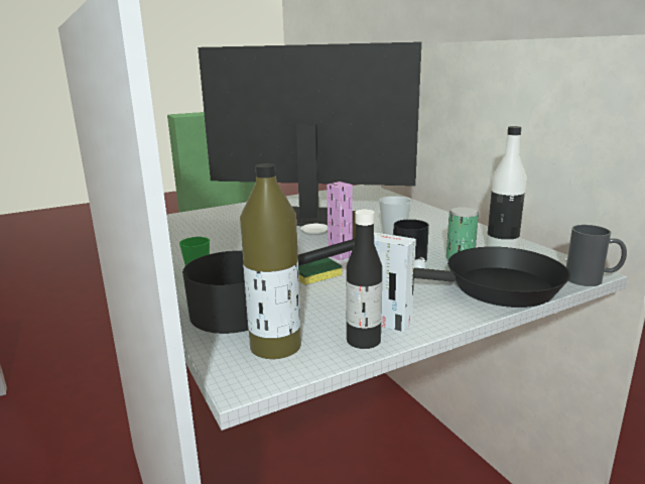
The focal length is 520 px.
Between the bottle at (364, 286) and the sponge at (318, 270), how far is it?
A. 3.9 inches
B. 21.1 inches
C. 12.0 inches
D. 6.8 inches
Answer:
C
Depth of the bottle at (364, 286) from the viewer?
A. 18.3 inches
B. 58.6 inches
C. 32.7 inches
Answer:
C
24 inches: is the sponge at (318, 270) farther than that from the camera?
A. No
B. Yes
Answer:
B
Tell me how far into the scene the mug at (591, 254) sits, measured from the camera.
A. 20.3 inches
B. 41.7 inches
Answer:
B
what is distance of point (334, 308) to the camera
A. 181.9 inches
B. 39.9 inches
C. 18.7 inches
D. 85.2 inches
Answer:
B
distance from camera to point (129, 7)?
A. 20.2 inches
B. 5.3 inches
C. 10.3 inches
Answer:
A
Please give distance of point (506, 229) from the mug at (591, 254).
A. 8.4 inches
B. 18.2 inches
Answer:
A
depth of point (489, 108)
A. 23.4 inches
B. 57.7 inches
C. 36.7 inches
Answer:
B
